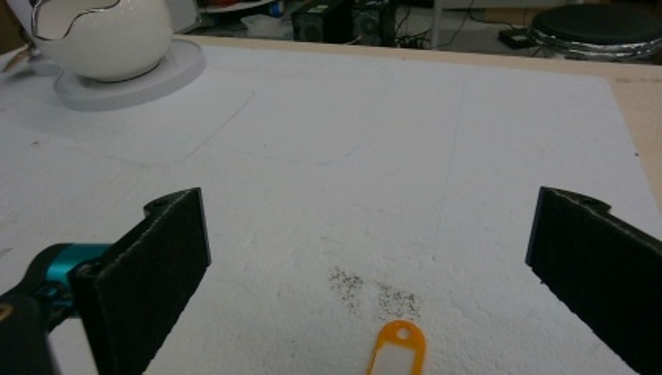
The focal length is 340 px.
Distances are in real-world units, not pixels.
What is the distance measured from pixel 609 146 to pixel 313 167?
0.218 m

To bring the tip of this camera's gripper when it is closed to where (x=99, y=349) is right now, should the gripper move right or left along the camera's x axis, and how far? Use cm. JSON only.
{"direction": "left", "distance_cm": 4.7}

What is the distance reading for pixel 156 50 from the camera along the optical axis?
0.366 metres

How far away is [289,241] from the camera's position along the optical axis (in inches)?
8.16

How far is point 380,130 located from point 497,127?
94 mm

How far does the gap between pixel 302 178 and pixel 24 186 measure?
22.5cm

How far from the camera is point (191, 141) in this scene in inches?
11.66

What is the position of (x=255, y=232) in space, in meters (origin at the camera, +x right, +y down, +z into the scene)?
(-0.048, 0.029, 0.214)

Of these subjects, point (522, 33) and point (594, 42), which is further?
point (522, 33)

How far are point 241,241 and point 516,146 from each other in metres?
0.210

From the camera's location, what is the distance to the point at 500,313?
0.164 m

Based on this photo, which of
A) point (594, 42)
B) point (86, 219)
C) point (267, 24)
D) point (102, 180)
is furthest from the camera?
point (267, 24)

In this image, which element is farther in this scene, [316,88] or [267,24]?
[267,24]

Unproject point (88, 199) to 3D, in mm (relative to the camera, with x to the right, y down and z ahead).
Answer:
(-181, 9, 251)

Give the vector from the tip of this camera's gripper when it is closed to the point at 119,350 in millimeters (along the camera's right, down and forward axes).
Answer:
(-45, 21, -55)

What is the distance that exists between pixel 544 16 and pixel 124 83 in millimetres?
1074

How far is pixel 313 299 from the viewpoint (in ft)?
0.583

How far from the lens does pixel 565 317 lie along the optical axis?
160 millimetres

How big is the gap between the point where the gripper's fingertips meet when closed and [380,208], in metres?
0.110

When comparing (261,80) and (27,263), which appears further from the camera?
(261,80)

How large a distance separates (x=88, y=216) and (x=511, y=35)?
2243 mm

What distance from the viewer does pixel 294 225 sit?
0.708 feet

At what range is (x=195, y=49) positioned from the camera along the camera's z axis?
0.425 m

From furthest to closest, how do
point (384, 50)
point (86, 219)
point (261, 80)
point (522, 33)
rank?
point (522, 33), point (384, 50), point (261, 80), point (86, 219)

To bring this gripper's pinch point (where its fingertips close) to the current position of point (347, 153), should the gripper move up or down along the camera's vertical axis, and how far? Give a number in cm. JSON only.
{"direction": "up", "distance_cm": 3.2}

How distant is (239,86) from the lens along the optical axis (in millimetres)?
366

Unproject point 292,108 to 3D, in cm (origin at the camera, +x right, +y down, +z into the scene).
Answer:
(-3.6, -7.4, 32.2)
